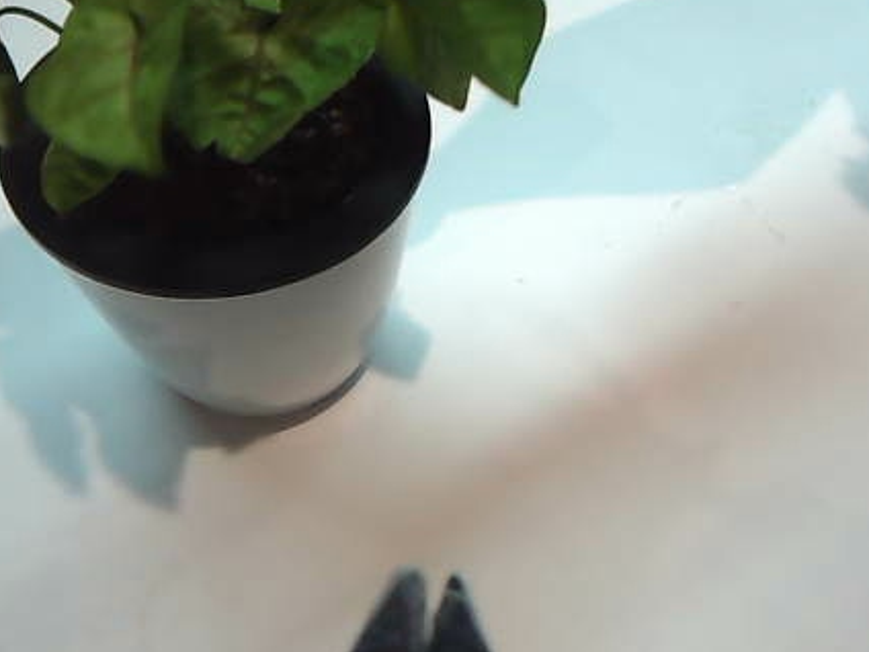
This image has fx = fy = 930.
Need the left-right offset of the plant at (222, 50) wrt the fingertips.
Left by 6.2 cm
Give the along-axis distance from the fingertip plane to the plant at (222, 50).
~14.5 cm
